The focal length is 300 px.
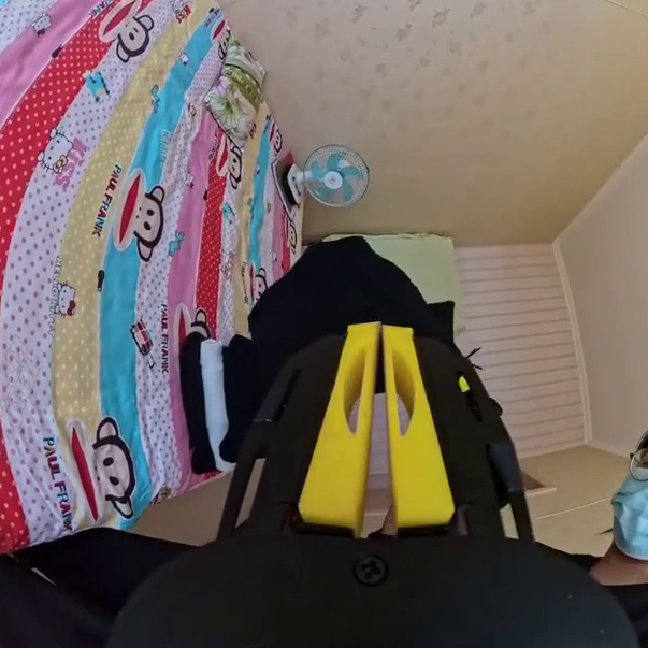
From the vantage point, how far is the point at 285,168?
156.6 cm

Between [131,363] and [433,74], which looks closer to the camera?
[131,363]

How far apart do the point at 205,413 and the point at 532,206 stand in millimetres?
2667

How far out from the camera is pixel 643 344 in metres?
1.397

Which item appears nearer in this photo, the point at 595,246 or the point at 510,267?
the point at 595,246

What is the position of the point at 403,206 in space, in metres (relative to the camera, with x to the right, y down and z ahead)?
(0.590, -0.913, 2.185)

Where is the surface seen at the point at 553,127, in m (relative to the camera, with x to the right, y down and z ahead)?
(1.288, -1.205, 1.215)

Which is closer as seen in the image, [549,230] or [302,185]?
[302,185]

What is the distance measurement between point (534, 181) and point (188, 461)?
252.8cm

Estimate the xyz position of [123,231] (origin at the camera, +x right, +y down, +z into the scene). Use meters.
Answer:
(-0.443, -0.197, 0.574)

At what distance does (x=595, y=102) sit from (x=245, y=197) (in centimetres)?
193.2

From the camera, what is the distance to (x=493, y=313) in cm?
257.8

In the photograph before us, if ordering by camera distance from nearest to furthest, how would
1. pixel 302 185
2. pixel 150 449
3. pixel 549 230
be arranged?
pixel 150 449, pixel 302 185, pixel 549 230

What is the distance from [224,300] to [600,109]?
2188mm

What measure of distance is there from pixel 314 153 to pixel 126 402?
1.431m

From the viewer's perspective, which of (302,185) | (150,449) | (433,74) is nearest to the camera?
(150,449)

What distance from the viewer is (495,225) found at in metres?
2.322

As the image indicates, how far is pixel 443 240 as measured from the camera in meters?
2.479

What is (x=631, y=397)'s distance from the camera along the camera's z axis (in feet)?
5.025

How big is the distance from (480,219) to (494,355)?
49.66 inches

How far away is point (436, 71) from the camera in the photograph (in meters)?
1.066

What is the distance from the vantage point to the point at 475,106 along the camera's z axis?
1.228 meters

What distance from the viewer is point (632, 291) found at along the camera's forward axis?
1.474 metres
